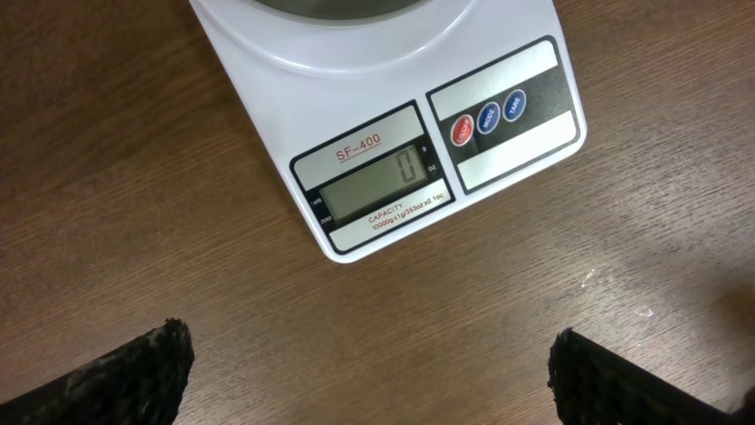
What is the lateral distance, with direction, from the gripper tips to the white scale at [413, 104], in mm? Roughly 17 mm right.
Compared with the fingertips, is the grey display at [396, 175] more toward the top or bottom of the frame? The grey display at [396, 175] is closer to the top edge than the fingertips.
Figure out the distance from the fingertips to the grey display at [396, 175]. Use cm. I'd put it at 11.0 cm.
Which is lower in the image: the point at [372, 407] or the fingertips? In the image, the point at [372, 407] appears lower than the fingertips.
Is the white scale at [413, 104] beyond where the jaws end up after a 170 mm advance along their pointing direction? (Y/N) N.
